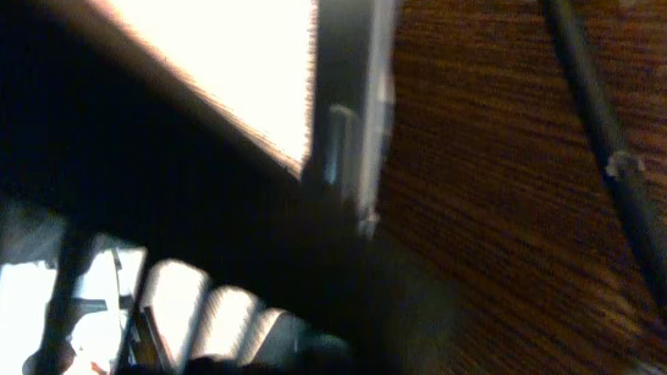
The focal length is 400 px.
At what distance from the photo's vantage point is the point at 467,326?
8.1 centimetres

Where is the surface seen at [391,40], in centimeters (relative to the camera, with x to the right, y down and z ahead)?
(1.3, -3.2, 8.8)

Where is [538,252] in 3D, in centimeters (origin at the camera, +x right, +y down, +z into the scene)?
(3.4, 1.1, 6.8)

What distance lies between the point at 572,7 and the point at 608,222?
0.104ft

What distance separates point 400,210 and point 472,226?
1.9cm

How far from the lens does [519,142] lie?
2.68 inches

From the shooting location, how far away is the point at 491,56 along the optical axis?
70mm

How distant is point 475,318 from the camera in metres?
0.080

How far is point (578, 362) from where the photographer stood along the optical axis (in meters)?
0.065

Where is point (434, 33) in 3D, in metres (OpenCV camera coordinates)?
(0.020, -0.030, 0.079)

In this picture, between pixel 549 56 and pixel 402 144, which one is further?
pixel 402 144

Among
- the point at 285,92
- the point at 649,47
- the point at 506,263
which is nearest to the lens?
the point at 649,47

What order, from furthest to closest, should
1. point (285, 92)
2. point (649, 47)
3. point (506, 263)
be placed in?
point (285, 92) → point (506, 263) → point (649, 47)

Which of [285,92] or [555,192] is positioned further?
[285,92]

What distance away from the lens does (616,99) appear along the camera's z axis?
5.6 centimetres

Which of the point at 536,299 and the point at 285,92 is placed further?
the point at 285,92

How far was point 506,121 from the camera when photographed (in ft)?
0.228

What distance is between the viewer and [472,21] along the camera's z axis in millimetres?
72

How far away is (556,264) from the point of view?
6.6cm

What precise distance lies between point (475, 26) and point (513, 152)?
24 mm
